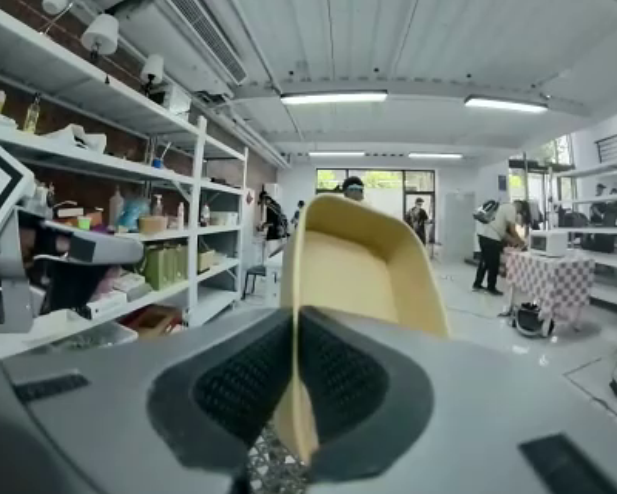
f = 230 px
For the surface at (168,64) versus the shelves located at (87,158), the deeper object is the surface at (168,64).
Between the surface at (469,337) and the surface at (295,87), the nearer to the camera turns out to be the surface at (469,337).
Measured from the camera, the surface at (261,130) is 14 feet away.
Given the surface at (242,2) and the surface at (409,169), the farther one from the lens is the surface at (409,169).
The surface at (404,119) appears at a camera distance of 11 feet.
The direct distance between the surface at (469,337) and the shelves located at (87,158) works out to 11 feet.
